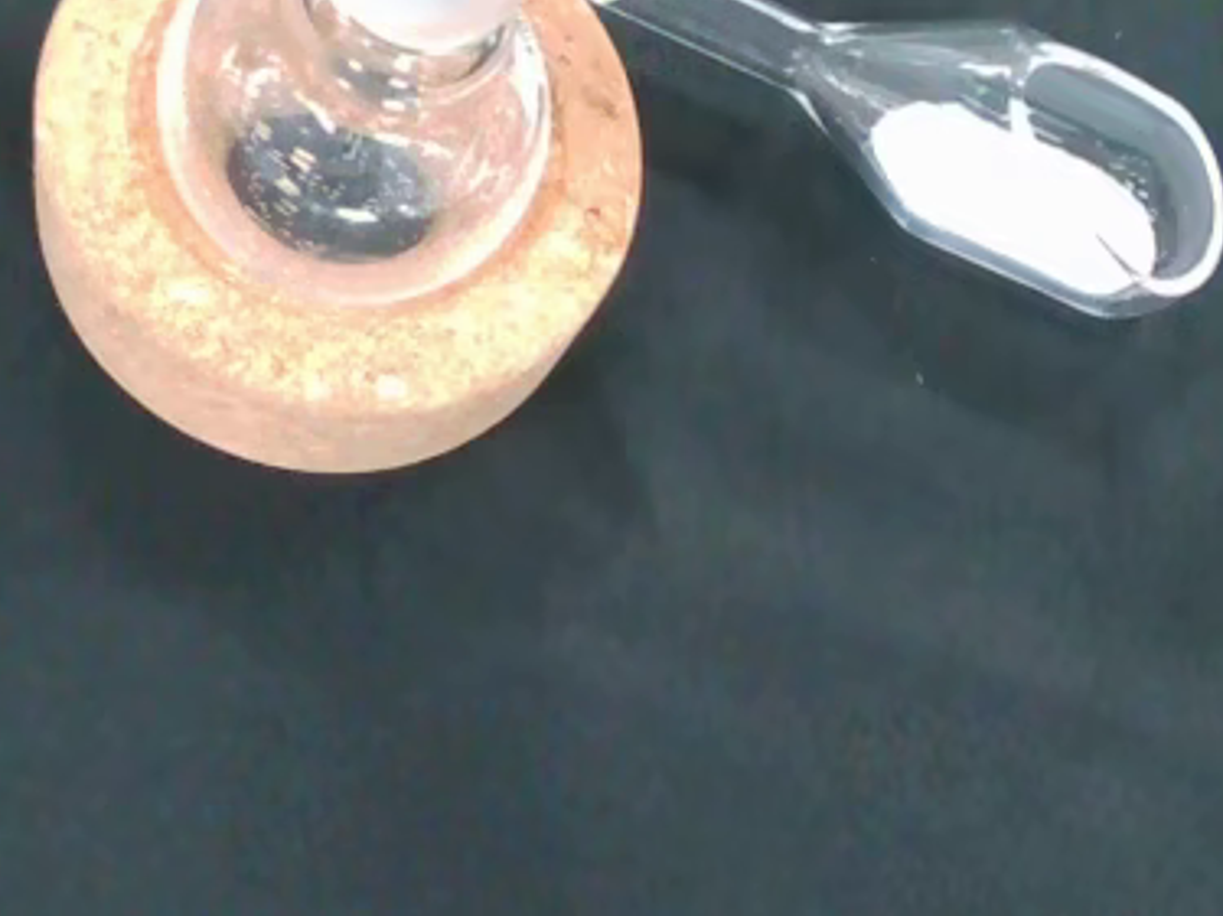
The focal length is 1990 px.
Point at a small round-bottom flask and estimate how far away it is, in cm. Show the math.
Location: (353, 105)
Edges: (176, 6), (538, 54)
Size in pixels = sqrt((538 - 176)^2 + (54 - 6)^2) = 365 px
Real size ≈ 4.6 cm
Depth = focal length * real size / size in pixels = 1990 * 4.6 / 365 = 25.1 cm
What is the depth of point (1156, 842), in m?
0.296
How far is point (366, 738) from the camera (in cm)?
26.6
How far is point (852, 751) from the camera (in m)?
0.286
